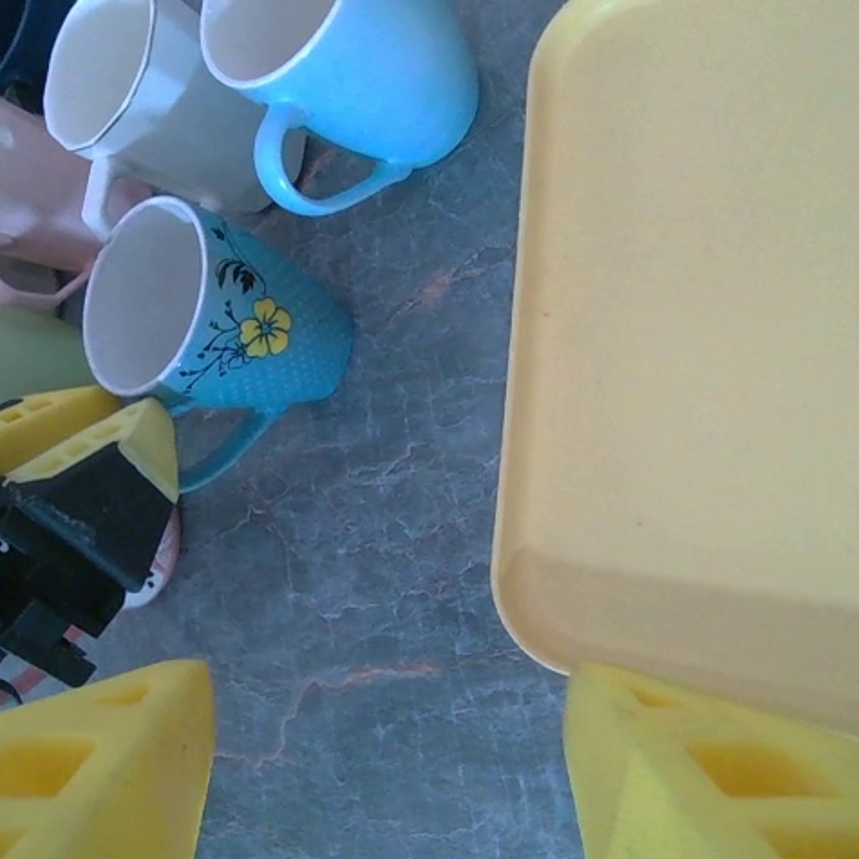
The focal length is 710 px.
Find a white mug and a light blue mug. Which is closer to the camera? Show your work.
White mug: at (134, 100), depth ~ 29.4 cm
Light blue mug: at (203, 317), depth ~ 25.9 cm
Comparison: 25.9 < 29.4
Answer: light blue mug
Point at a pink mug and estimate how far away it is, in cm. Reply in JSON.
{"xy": [6, 188], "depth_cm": 37.5}
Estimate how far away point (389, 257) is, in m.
0.342
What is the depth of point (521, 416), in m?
0.287
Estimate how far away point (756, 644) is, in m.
0.227
